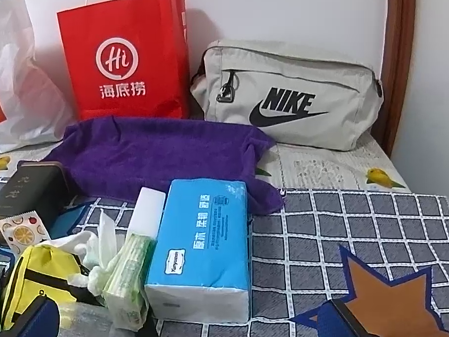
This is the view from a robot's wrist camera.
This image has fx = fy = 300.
If the image were rotated a full 360 degrees, which side would the purple towel seen at (109, 155) be on, left or right?
left
Say the purple towel seen at (109, 155) is blown leftward. Does it drift toward the edge or the middle of the image?
the edge
